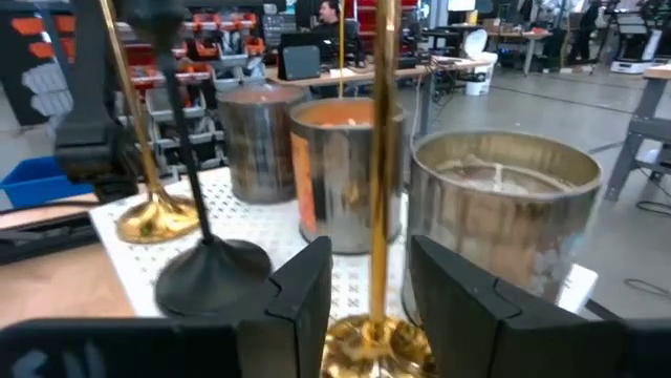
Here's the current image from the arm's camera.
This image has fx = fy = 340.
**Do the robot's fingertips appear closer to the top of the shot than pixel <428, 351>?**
Yes.

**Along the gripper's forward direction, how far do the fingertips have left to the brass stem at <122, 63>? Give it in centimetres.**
13.7 cm.

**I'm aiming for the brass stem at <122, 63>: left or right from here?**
Left.

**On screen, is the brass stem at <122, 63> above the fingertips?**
Yes.

